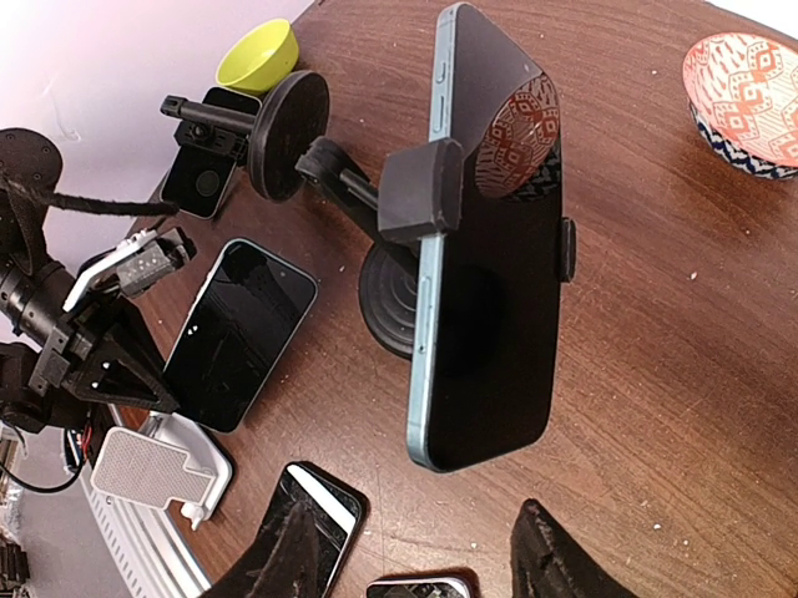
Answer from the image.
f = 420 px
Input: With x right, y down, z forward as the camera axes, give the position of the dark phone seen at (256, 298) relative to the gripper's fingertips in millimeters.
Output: -101, -53, 180
